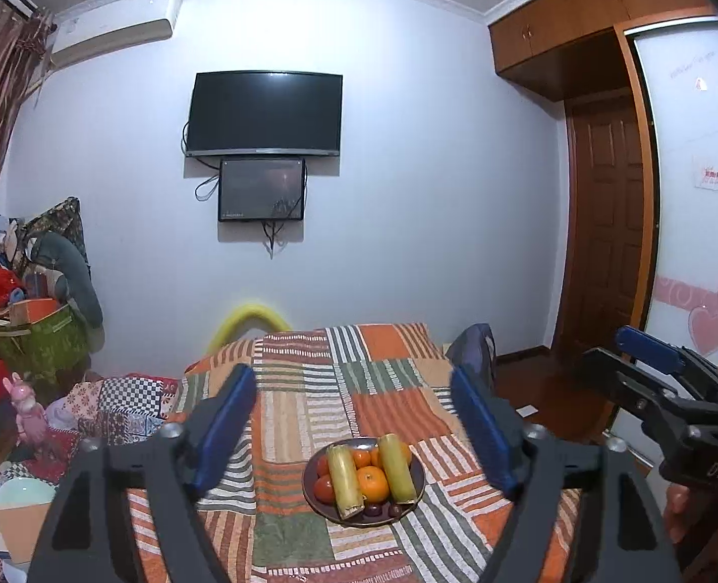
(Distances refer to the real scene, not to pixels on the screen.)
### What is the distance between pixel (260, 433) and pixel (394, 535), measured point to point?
31.3 centimetres

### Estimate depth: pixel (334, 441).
53.4 centimetres

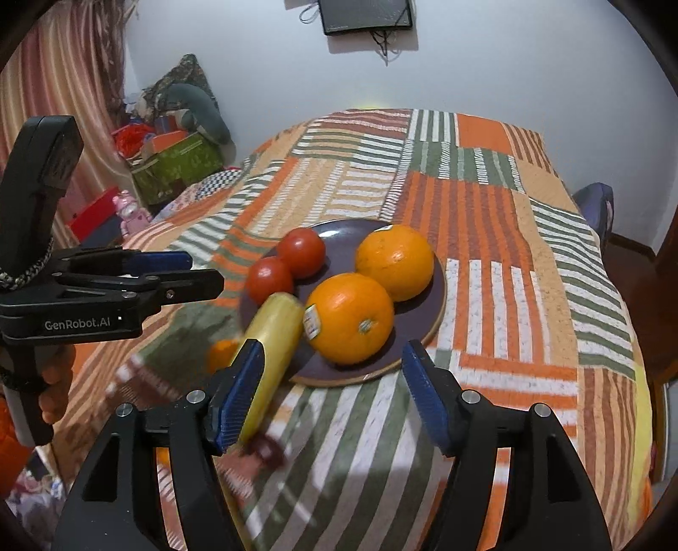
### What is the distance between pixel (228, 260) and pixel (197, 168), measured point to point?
135.1 centimetres

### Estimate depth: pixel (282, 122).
123.1 centimetres

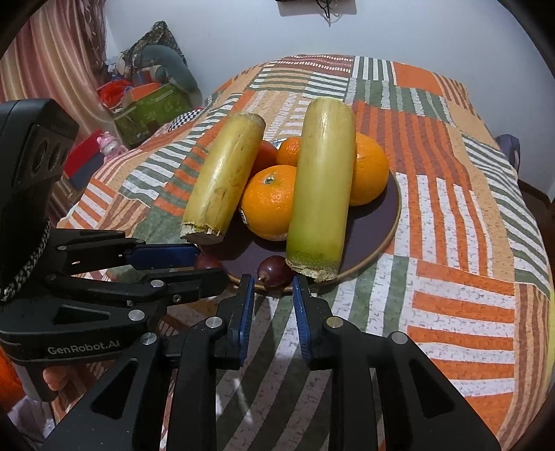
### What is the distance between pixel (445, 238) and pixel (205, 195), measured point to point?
18.9 centimetres

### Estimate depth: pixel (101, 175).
29.9 centimetres

